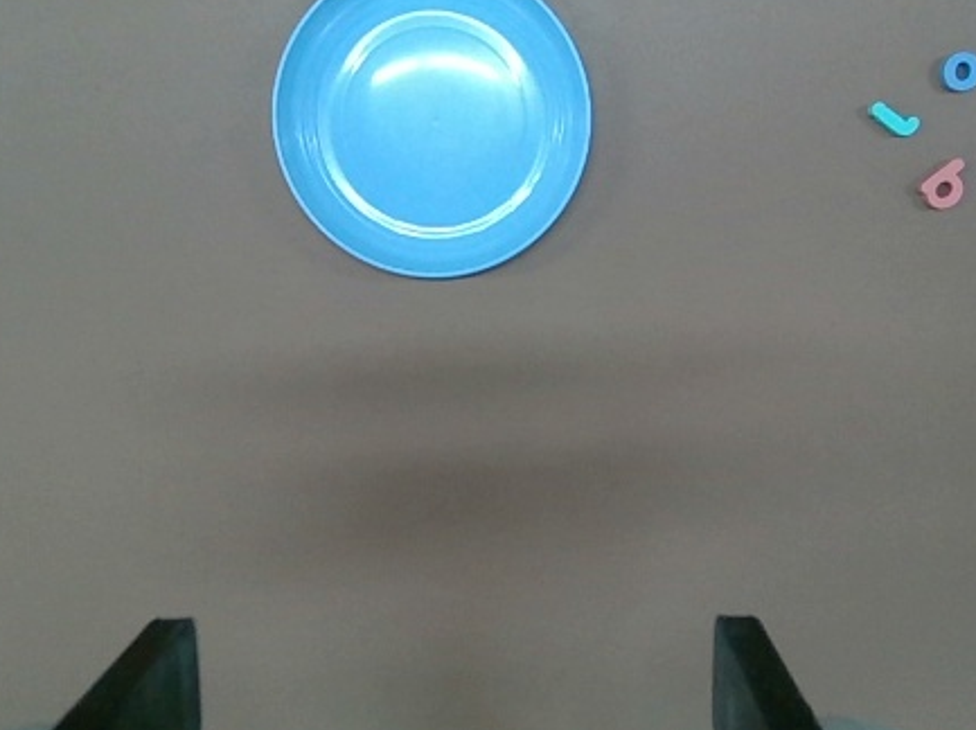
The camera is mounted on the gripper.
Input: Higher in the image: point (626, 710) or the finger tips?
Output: the finger tips
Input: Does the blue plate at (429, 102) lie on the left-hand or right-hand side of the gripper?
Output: left
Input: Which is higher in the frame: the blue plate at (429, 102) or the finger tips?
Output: the blue plate at (429, 102)
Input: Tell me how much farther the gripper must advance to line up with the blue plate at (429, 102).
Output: approx. 41.2 cm
